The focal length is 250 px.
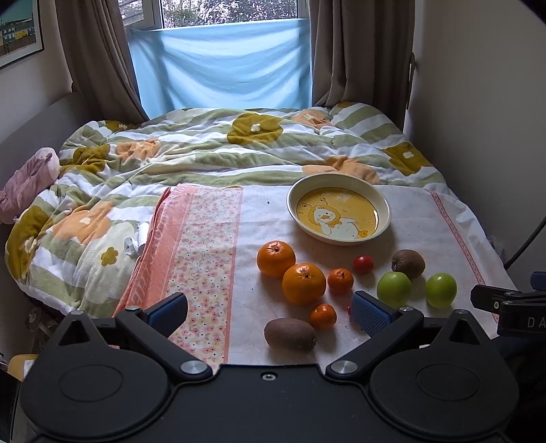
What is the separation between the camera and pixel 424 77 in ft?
3.365

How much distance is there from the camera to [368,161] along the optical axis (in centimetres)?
90.6

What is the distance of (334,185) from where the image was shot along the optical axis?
53.0 centimetres

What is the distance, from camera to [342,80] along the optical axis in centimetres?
114.4

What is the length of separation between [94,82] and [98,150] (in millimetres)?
647

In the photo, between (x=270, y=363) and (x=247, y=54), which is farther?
(x=247, y=54)

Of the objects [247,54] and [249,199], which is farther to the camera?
[247,54]

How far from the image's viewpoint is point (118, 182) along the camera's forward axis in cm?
93.5

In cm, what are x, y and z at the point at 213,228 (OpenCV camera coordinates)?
(-10.5, -1.5, 47.0)

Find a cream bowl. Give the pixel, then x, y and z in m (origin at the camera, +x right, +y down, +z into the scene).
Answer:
(384, 204), at (0.225, -0.062, 0.458)

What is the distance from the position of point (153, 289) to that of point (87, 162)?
3.170 ft

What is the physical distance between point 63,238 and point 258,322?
2.469 feet

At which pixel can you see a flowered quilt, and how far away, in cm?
(205, 147), 104.4 cm

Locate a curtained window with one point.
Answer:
(222, 68)

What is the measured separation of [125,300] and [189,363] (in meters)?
0.313

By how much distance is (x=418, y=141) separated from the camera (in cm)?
125.5

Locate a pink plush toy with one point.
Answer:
[27,181]

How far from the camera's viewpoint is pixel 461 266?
379mm

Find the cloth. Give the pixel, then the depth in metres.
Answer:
[256, 218], 0.484 metres

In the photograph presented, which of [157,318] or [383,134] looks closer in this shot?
[157,318]

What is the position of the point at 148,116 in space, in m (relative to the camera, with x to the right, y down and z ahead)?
(-0.854, -0.852, 1.514)

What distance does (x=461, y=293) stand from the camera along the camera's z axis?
1.120 feet
